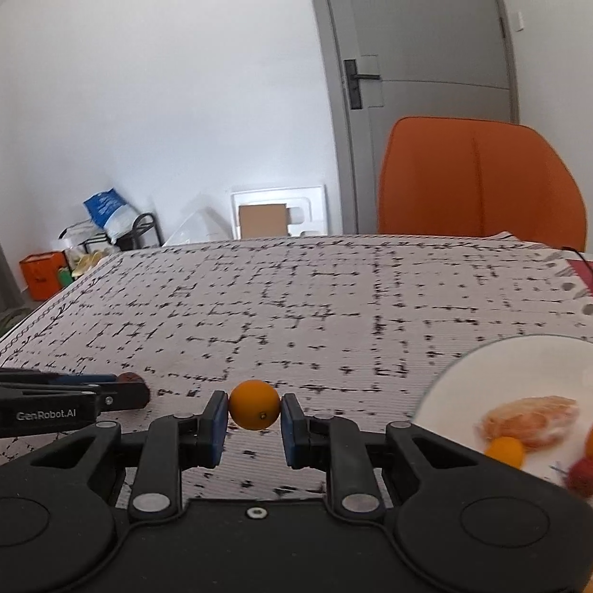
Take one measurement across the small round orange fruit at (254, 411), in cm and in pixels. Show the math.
True size ≈ 1.9 cm
Edge pixels: (254, 379), (254, 431)
Size in pixels = 431 − 379 = 52 px
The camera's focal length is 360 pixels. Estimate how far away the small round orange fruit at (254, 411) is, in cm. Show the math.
Distance from the camera = focal length × true size ÷ size in pixels = 360 × 1.9 ÷ 52 = 13.2 cm
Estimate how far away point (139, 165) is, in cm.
175.3
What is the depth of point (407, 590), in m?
0.035
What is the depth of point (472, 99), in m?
1.122
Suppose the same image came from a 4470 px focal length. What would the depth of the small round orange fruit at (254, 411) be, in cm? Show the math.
Distance from the camera = focal length × true size ÷ size in pixels = 4470 × 1.9 ÷ 52 = 163.3 cm
